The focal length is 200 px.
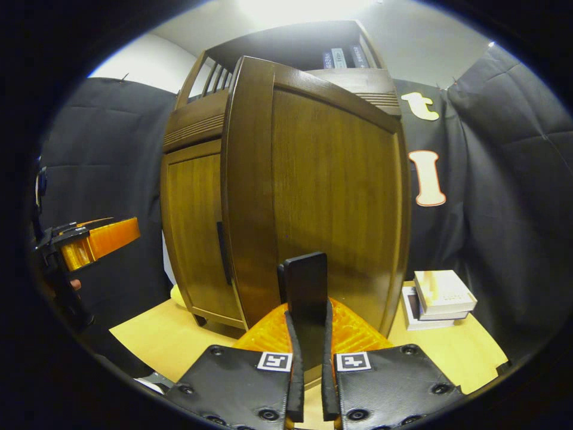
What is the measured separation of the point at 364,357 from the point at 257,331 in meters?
0.064

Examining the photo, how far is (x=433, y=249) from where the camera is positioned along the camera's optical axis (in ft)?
2.608

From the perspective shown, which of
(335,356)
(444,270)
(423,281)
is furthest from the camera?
(444,270)

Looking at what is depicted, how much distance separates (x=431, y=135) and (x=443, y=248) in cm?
73.5

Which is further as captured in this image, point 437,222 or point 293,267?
point 437,222

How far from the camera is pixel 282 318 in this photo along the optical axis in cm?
11.1

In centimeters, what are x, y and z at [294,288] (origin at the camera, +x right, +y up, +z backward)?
(0.5, -5.9, -12.6)

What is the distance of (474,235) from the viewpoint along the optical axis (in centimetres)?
60.6

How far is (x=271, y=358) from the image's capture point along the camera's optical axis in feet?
0.205

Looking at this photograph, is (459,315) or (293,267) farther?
(459,315)

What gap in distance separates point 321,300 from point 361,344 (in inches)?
2.48

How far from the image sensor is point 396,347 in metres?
0.057

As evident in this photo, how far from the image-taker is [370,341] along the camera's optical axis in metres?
0.074

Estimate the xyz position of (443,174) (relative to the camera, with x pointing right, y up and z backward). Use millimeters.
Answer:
(829, 261, -746)

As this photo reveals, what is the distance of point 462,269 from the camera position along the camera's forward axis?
0.686 metres

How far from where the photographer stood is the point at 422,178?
77.2 centimetres

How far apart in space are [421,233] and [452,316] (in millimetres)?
589

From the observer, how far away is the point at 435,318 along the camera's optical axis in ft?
1.120

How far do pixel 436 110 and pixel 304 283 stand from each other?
1381 mm

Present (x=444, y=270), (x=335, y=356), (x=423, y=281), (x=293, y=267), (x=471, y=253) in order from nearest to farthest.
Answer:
(x=335, y=356) → (x=293, y=267) → (x=423, y=281) → (x=471, y=253) → (x=444, y=270)

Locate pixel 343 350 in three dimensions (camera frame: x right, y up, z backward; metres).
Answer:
(0.026, -0.079, -0.071)

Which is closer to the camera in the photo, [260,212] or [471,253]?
[260,212]

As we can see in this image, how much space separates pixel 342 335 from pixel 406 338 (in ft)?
1.625
